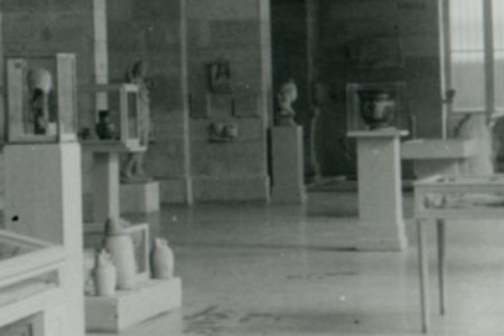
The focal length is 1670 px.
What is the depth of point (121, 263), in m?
11.305
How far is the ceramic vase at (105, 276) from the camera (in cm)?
1096.9
